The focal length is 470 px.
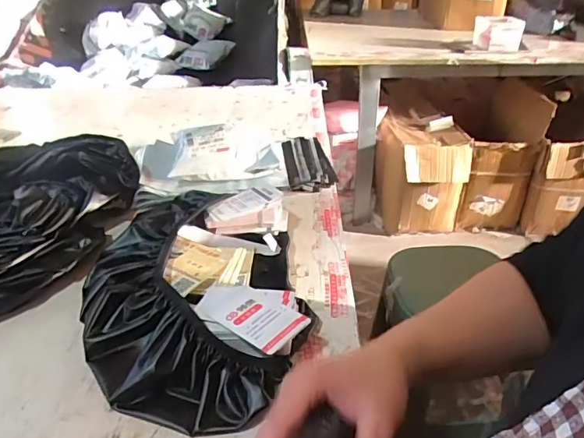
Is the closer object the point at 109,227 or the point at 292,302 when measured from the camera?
the point at 292,302

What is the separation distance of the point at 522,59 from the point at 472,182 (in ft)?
1.727

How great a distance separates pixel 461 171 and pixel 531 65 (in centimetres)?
48.4

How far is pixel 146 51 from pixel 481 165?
140.8 cm

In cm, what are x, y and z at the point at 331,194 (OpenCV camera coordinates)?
(7.1, -4.3, 82.4)

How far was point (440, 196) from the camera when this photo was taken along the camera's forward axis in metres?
2.008

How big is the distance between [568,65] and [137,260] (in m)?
1.831

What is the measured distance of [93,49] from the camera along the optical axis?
1896 millimetres

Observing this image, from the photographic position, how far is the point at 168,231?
673mm

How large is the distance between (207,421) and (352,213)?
1854 mm

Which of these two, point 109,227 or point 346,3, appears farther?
point 346,3

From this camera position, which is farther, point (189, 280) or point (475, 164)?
point (475, 164)

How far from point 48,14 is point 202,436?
6.577ft

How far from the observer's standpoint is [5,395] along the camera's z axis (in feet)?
1.643

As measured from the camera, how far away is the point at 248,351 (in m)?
0.492

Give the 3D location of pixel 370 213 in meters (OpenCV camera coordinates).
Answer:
(0.386, -0.028, 2.273)

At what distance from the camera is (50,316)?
59.3 centimetres

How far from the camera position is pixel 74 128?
126.7 cm

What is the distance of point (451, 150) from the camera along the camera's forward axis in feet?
6.188

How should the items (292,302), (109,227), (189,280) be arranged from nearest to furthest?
(292,302)
(189,280)
(109,227)

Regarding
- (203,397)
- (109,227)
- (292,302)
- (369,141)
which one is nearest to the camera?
(203,397)

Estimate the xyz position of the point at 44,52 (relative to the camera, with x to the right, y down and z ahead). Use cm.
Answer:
(-92.3, -62.4, 182.8)

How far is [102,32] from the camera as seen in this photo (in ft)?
6.206
